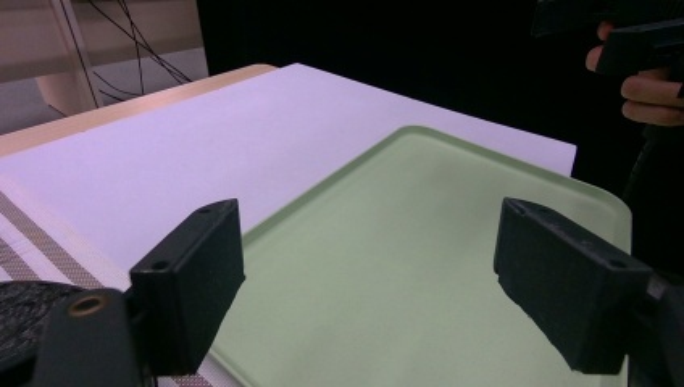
The spot at (196, 305) is at a depth of 70mm.
Of the pair the spot at (252, 31) and the spot at (396, 295), the one farther out is the spot at (252, 31).
For the spot at (526, 337) versus the spot at (304, 223), the deeper object is the spot at (304, 223).
The distance between the lens and the spot at (634, 20) is 238mm.
Along the camera's viewing axis, the spot at (284, 124) is 474mm out.
